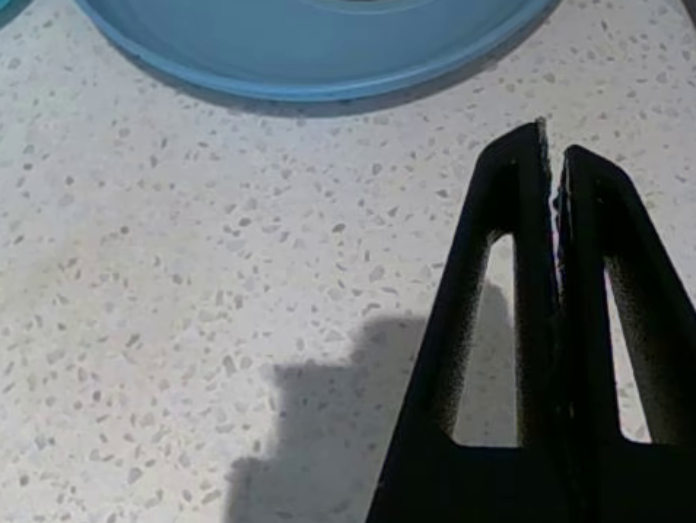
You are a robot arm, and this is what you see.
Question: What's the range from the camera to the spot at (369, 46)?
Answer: 31.8 cm

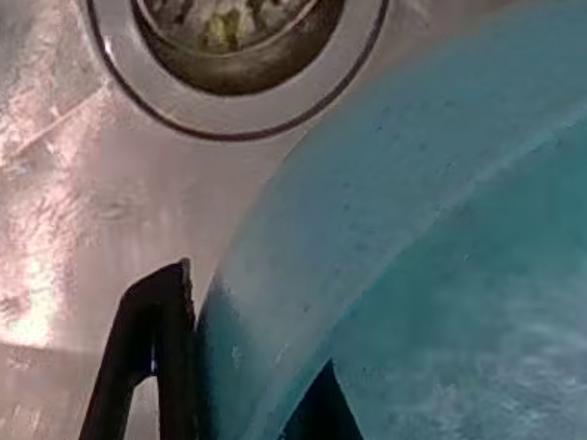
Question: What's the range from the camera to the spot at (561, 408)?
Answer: 16.0 cm

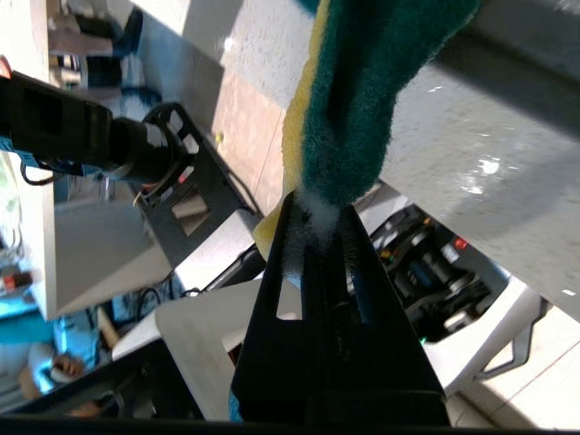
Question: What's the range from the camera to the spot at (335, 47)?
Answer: 9.3 cm

